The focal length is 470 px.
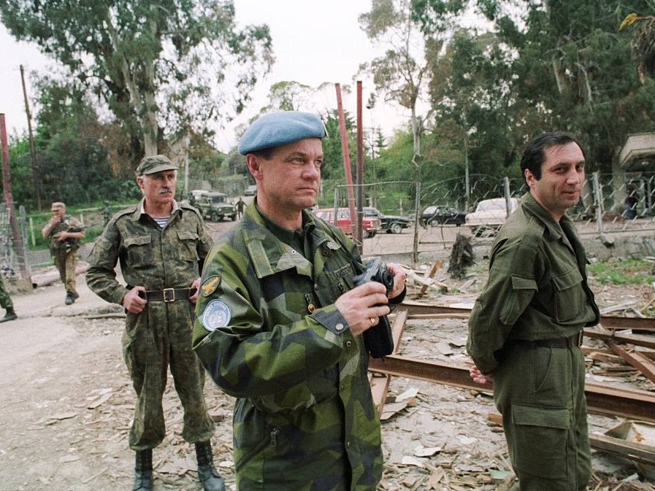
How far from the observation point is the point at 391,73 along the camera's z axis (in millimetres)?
33542

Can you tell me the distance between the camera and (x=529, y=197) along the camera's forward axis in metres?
2.41

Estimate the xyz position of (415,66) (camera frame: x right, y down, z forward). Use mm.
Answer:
(6337, -12855, 33276)

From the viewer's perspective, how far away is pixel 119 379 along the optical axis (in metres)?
5.39

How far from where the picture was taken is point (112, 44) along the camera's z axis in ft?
75.0

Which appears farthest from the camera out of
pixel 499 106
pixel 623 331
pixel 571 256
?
pixel 499 106

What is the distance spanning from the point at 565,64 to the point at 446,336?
89.6 feet

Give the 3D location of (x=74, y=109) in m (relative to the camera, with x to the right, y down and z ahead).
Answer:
(-12.47, -6.73, 23.37)

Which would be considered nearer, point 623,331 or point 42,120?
point 623,331

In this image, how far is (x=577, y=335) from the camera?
226 cm

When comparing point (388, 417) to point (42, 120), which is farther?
point (42, 120)

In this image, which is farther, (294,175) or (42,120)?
(42,120)

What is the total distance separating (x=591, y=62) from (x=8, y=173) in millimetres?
28338

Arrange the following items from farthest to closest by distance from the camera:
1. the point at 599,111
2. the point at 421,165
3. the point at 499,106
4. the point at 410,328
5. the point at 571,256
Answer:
the point at 421,165 > the point at 499,106 > the point at 599,111 > the point at 410,328 > the point at 571,256

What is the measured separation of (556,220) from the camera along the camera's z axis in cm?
236

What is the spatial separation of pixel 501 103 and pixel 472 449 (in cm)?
3317

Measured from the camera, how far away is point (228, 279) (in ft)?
4.76

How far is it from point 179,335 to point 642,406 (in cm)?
331

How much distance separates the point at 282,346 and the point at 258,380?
11cm

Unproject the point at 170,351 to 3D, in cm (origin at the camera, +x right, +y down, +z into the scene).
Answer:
(-112, 76, 338)

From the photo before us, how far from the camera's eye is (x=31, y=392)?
202 inches

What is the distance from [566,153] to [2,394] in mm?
5862

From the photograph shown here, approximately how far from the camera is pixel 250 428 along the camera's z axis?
5.31 feet
